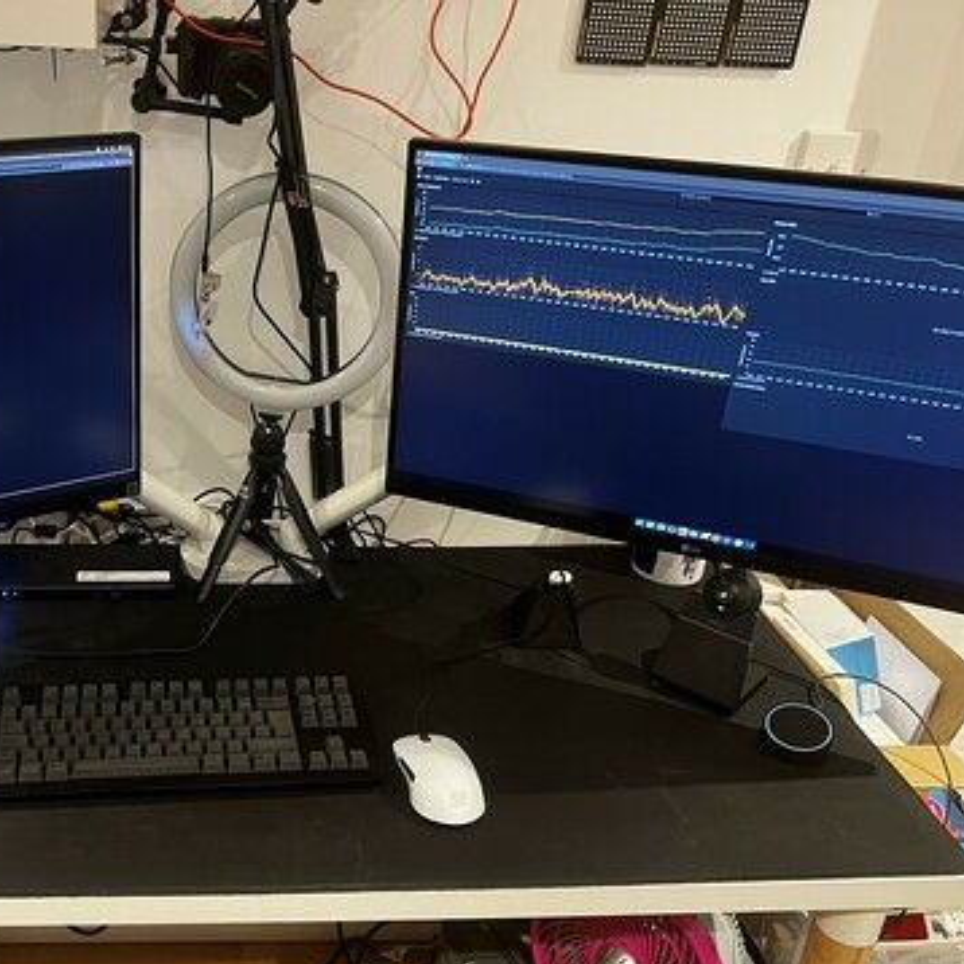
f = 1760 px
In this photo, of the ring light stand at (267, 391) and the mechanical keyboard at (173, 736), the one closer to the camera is the mechanical keyboard.
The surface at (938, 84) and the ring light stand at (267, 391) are 0.79m apart.
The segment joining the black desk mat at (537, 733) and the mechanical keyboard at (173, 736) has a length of 0.36m.
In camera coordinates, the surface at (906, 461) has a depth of 1.59m.
